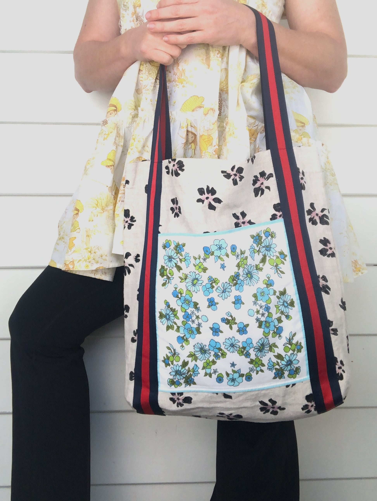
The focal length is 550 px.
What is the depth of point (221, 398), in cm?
86.8
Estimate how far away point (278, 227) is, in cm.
87.2
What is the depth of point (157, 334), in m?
0.894
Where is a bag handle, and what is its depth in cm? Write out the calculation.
Position in the image: (267, 92)
Edges: (153, 136), (281, 76)
Span in pixels = sqrt((281 - 153)**2 + (136 - 76)**2) = 141 px
Physical span ~ 24.3 cm
Distance from the camera = focal length * physical span / span in pixels = 550 * 24.3 / 141 = 94.8 cm
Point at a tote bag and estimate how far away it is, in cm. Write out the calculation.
Position in the image: (232, 276)
Edges: (235, 418), (253, 9)
Span in pixels = sqrt((253 - 235)**2 + (418 - 9)**2) = 409 px
Physical span ~ 66.2 cm
Distance from the camera = focal length * physical span / span in pixels = 550 * 66.2 / 409 = 89.0 cm
